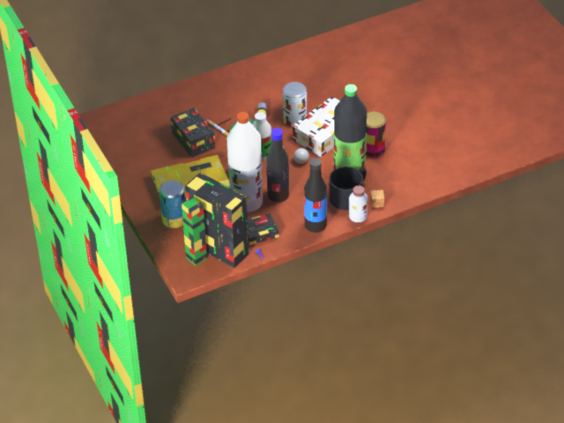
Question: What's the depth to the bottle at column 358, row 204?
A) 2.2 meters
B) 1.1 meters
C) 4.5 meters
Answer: C

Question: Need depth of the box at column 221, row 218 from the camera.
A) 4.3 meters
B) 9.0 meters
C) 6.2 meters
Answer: A

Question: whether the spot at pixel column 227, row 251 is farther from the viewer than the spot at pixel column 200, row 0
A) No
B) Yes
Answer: A

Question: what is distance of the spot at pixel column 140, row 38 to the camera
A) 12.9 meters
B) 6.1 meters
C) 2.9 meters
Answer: B

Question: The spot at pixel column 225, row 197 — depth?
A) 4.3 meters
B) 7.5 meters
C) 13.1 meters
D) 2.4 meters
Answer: A

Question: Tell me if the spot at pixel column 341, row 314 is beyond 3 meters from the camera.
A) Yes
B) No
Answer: A

